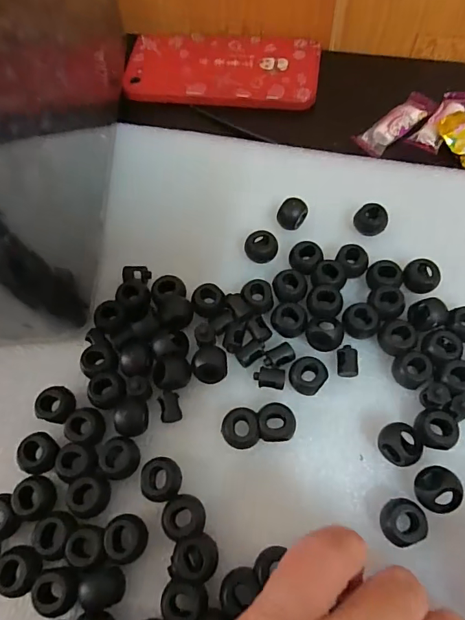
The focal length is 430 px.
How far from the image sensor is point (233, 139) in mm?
287

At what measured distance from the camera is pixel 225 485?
192 mm

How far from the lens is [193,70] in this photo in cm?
31.4

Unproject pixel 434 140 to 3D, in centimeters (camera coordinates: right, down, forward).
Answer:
(12.7, -10.7, 27.2)

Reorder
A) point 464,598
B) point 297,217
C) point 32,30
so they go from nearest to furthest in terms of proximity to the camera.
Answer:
point 464,598 < point 297,217 < point 32,30

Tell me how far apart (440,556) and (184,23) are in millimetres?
378

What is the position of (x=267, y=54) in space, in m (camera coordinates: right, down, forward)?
(0.026, -0.187, 0.317)

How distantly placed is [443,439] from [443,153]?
0.593ft

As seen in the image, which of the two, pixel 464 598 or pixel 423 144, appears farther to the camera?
pixel 423 144

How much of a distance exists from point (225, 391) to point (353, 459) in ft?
0.21

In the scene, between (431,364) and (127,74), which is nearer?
(431,364)

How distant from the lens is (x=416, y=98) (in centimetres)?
29.0

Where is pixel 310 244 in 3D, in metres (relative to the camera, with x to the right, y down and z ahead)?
(0.041, -0.034, 0.228)

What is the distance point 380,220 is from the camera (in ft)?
0.78

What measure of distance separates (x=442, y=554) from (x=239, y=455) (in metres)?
0.09

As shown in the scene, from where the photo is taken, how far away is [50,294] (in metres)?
0.18

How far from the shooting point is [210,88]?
30.4cm

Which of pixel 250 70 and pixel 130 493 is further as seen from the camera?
pixel 250 70

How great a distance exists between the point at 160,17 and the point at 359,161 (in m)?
0.20

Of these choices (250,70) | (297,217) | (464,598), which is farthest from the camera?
(250,70)

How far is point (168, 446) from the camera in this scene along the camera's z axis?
20.0cm

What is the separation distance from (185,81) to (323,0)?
112mm

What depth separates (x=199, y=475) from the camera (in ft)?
0.64
